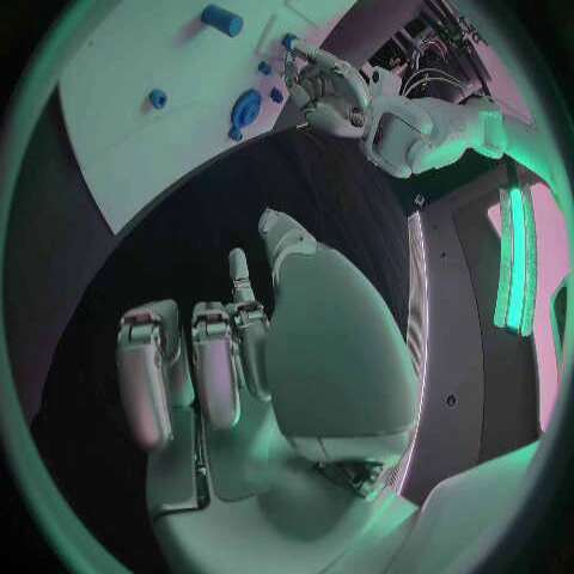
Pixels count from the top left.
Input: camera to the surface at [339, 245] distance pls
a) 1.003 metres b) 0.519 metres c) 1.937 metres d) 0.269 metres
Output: a
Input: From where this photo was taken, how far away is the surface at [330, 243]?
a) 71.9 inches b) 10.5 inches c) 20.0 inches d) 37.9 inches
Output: d
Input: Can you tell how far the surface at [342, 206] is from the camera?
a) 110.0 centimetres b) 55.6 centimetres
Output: a
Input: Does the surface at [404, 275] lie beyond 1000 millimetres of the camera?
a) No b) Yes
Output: b
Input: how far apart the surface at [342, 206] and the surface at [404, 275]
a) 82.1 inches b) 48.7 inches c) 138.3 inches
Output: b
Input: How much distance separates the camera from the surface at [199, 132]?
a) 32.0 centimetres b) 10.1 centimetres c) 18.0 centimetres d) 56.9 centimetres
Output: c
